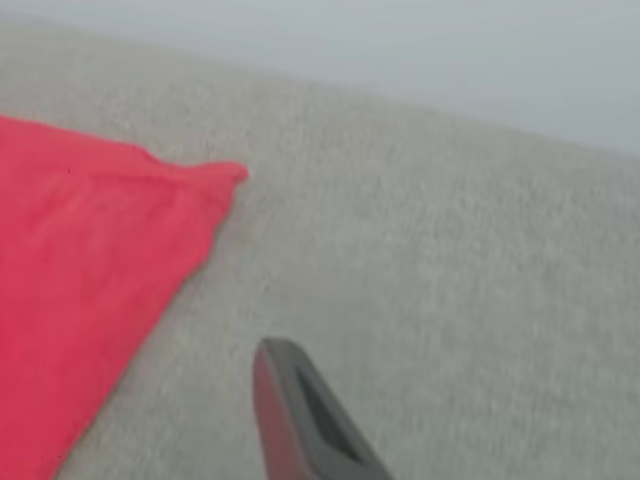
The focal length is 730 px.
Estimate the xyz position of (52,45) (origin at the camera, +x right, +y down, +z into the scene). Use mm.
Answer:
(-119, -90, 315)

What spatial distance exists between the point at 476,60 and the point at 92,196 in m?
0.27

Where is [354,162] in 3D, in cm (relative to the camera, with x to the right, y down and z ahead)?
(1.2, -3.0, 29.4)

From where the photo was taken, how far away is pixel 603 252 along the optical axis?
0.29 metres

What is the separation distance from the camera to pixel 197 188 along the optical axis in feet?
0.86

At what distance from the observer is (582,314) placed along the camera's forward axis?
26.9 cm

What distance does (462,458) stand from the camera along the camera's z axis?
228 millimetres

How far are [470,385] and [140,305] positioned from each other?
0.336ft

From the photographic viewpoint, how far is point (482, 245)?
27.9 cm

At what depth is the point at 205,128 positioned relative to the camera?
29.3 cm

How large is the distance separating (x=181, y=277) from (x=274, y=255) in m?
0.03

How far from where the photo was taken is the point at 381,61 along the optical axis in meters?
0.46

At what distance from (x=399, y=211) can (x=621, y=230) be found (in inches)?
3.03

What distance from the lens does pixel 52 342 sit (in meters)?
0.22

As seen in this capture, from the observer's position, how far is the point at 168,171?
0.27 metres

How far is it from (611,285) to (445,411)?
0.08 meters

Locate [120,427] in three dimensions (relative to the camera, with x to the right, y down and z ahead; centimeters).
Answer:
(-5.7, 5.5, 20.7)
